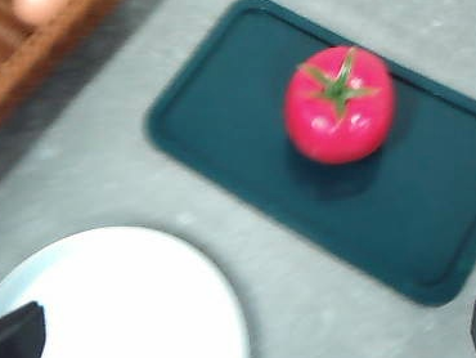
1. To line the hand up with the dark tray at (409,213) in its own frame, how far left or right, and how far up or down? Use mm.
right by 109 mm / down by 103 mm
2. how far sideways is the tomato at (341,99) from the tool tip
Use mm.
right by 55 mm
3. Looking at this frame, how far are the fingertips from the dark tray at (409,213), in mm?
roughly 315 mm
